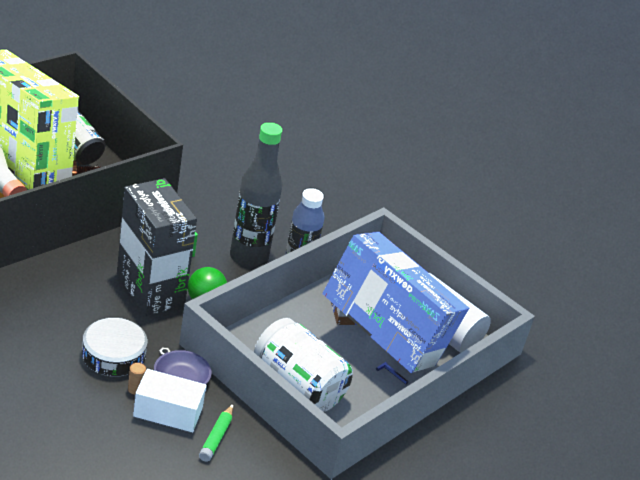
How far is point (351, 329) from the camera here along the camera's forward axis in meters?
1.820

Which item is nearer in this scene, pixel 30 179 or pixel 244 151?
pixel 30 179

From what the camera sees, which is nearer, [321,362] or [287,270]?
[321,362]

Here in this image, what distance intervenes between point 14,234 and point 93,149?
228 mm

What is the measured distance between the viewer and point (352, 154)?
2183 mm

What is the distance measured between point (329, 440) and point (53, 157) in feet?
1.988

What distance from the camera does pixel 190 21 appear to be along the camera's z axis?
96.57 inches

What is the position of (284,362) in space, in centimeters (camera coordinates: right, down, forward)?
(-4.6, 16.0, 165.2)

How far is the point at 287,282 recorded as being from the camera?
183.3 cm

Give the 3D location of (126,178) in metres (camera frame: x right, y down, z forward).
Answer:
(-0.286, -0.091, 1.867)

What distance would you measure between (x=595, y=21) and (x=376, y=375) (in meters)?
1.314

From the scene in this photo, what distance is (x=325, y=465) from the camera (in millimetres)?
1592

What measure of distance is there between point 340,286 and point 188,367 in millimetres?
235

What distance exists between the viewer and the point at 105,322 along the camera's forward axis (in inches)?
66.82

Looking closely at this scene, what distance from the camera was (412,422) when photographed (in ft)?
5.531

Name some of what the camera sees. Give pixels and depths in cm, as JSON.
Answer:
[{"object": "jar", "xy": [305, 362], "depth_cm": 164.0}, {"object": "can", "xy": [113, 346], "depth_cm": 166.4}]

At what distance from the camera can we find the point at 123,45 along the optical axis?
2339 millimetres

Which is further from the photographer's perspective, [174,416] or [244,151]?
[244,151]
